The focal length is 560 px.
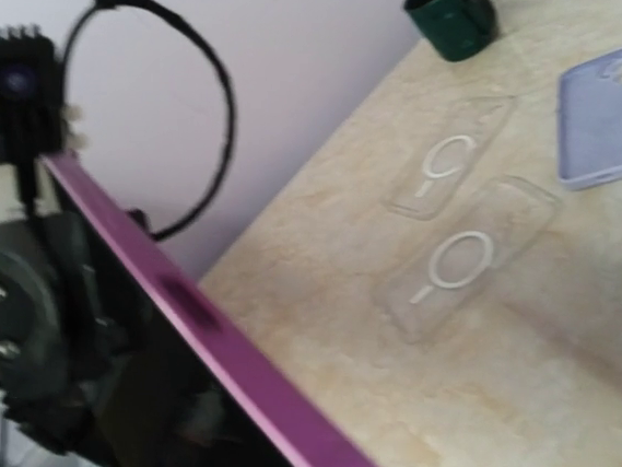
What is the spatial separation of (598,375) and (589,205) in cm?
13.6

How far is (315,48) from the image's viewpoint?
74.9cm

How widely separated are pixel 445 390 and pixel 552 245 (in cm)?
12.7

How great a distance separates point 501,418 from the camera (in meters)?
0.319

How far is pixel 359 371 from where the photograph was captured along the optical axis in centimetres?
42.5

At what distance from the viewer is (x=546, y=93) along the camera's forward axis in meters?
0.492

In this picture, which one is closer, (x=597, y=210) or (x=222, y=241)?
(x=597, y=210)

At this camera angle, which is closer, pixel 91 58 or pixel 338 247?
pixel 338 247

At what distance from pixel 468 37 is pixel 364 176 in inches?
8.01

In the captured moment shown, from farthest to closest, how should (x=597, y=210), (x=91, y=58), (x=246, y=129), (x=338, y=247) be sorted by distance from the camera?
(x=246, y=129)
(x=91, y=58)
(x=338, y=247)
(x=597, y=210)

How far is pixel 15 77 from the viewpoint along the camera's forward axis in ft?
0.635

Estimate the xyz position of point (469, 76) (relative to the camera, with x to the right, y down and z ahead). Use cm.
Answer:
(17.9, -17.7, 60.5)

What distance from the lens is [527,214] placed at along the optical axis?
0.413 meters

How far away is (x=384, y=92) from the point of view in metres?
0.723

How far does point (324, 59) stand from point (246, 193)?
0.707ft

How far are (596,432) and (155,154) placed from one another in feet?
1.934

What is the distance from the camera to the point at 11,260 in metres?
0.162

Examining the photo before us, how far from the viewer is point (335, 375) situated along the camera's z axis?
1.442ft

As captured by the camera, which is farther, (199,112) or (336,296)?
(199,112)

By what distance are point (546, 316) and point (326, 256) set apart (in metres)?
0.259

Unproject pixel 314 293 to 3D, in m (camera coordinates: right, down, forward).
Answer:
(0.003, 0.058, 0.532)

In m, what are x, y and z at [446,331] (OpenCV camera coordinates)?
(0.098, 0.071, 0.393)

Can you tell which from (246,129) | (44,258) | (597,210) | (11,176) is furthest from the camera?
(246,129)
